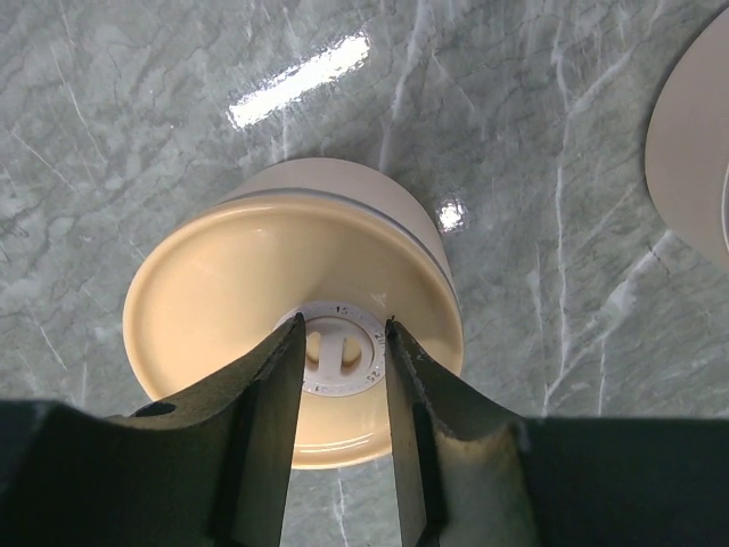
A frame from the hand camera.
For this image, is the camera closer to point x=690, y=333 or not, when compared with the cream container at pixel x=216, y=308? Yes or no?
no
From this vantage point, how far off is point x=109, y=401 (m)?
0.273 m
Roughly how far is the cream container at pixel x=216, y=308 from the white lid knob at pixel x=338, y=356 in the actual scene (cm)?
4.4 cm
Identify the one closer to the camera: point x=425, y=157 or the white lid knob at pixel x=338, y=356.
the white lid knob at pixel x=338, y=356
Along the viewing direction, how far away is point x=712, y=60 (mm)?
145 mm
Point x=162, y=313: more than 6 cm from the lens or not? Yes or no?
yes
